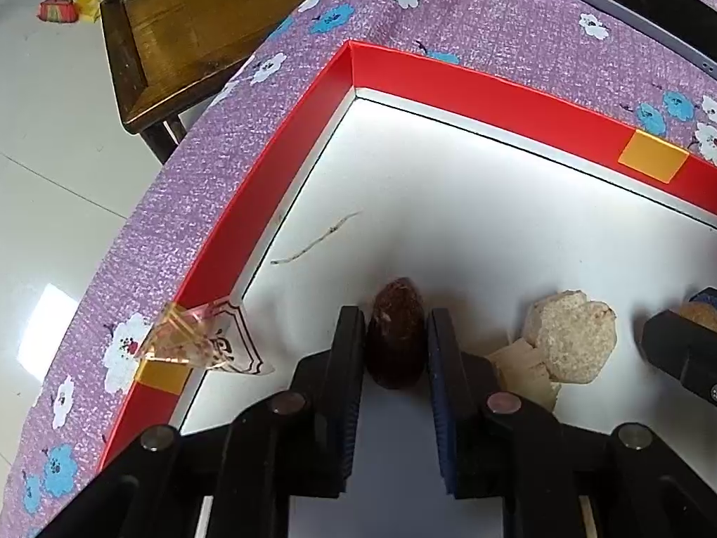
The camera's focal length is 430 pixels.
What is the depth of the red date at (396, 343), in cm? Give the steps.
Actual span ≈ 3.2 cm
Opposite edges: (396, 279), (396, 389)
Span in the image = 389 - 279 = 110 px
Distance = focal length · actual span / span in the image = 430 · 3.2 / 110 = 12.5 cm
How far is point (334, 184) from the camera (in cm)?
15.2
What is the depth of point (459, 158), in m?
0.159
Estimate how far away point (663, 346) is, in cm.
11.0
